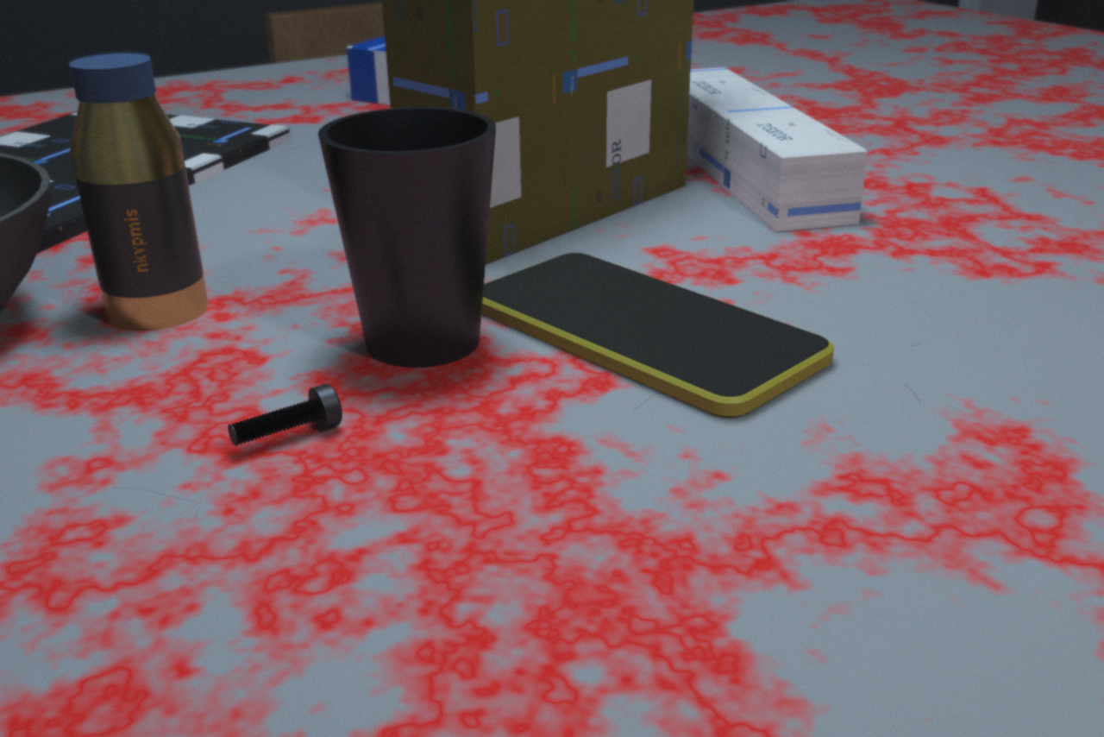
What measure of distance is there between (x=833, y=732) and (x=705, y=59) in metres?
0.763

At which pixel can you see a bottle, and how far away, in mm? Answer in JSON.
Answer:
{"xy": [134, 196], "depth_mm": 433}

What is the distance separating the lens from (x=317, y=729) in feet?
0.849

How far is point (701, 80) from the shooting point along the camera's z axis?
68.3 centimetres

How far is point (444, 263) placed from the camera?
404 mm

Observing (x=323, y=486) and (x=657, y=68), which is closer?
(x=323, y=486)

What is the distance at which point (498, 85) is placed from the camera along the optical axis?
489 mm

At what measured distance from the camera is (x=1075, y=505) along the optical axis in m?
0.337

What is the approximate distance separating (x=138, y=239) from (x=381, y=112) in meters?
0.111

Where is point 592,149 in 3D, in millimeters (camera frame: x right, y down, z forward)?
(20, -110, 551)

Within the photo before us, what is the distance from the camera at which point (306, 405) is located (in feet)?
1.238

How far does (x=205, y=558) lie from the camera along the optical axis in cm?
31.8

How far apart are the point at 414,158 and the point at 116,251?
146 mm

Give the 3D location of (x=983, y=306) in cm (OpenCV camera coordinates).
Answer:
(18.5, -2.6, 47.0)

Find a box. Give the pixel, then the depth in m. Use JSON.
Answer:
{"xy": [773, 154], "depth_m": 0.545}

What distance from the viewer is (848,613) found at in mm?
293

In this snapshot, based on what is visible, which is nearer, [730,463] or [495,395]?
[730,463]

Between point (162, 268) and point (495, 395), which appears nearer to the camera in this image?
point (495, 395)

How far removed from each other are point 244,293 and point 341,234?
3.99 inches
